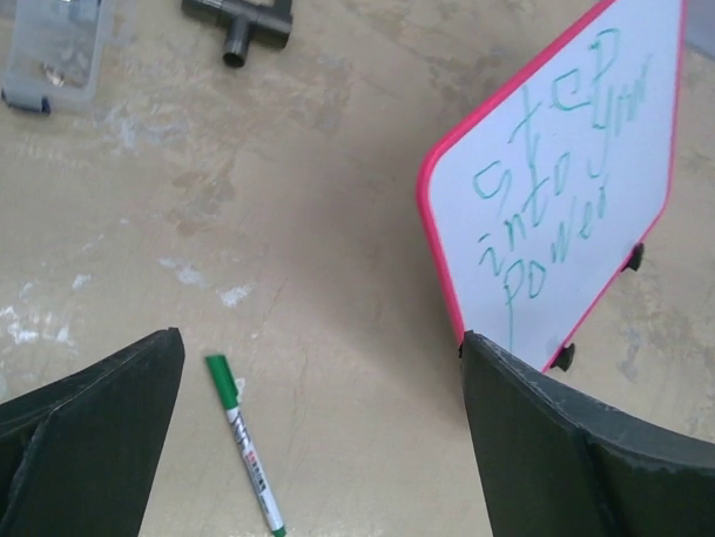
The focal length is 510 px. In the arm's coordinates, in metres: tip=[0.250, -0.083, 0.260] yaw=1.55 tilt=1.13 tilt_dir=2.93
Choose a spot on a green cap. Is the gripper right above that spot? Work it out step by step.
Green cap: at (218, 367)
Going straight down, the gripper lands at: (207, 368)
Offset right in the picture ≈ 0.008 m
Offset up in the picture ≈ 0.000 m
Picture right, in the arm's axes = (cos(yaw), sin(yaw)) = (cos(1.55), sin(1.55)) = (0.021, 1.000)
Picture up, in the arm's axes = (-sin(yaw), cos(yaw)) = (-1.000, 0.021)
Move = offset right × picture right + offset up × picture up = 0.008 × (0.021, 1.000) + 0.000 × (-1.000, 0.021) = (0.000, 0.008) m
Goal = tip + move = (0.250, -0.083) + (0.000, 0.008) = (0.250, -0.075) m
Length of the move = √(0.000² + 0.008²) = 0.008 m
Lined up (within 0.02 m)? 0.008 < 0.02, so yes
